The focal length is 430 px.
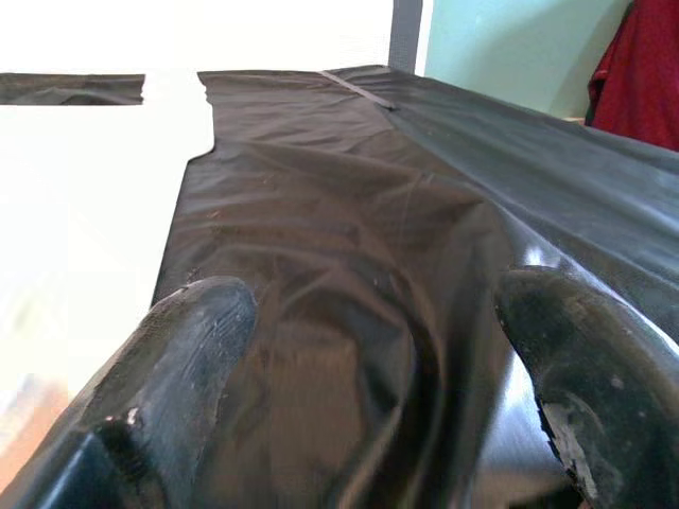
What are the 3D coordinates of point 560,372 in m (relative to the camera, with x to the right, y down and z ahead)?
(0.039, 0.022, 0.075)

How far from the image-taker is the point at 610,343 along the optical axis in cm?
6.5

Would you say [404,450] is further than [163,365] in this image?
Yes

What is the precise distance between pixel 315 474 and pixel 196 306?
0.071 m

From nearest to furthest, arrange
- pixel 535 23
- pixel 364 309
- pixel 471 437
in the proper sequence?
pixel 471 437
pixel 364 309
pixel 535 23

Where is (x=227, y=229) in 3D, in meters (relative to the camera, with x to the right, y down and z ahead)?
(-0.061, -0.011, 0.234)

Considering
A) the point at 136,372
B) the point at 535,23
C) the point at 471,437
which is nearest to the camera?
the point at 136,372

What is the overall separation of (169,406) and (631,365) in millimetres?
67

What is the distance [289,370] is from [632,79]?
1.011 metres

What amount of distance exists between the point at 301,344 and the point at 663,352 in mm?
119

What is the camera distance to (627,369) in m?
0.062

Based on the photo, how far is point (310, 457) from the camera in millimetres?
125

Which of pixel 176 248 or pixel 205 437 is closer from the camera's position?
pixel 205 437

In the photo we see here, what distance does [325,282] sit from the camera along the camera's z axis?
19.1cm

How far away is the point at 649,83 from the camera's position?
84.9cm

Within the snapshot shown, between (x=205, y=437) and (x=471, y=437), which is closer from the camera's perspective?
(x=205, y=437)

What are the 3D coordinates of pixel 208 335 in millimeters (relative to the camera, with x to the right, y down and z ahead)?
(-23, 15, 74)

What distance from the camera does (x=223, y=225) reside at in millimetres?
237

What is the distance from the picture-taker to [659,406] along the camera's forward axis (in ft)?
0.189

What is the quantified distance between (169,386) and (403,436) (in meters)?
0.087

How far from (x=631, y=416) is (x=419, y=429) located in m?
0.077

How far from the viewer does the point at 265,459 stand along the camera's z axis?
125 mm

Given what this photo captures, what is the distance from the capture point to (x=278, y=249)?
0.709ft
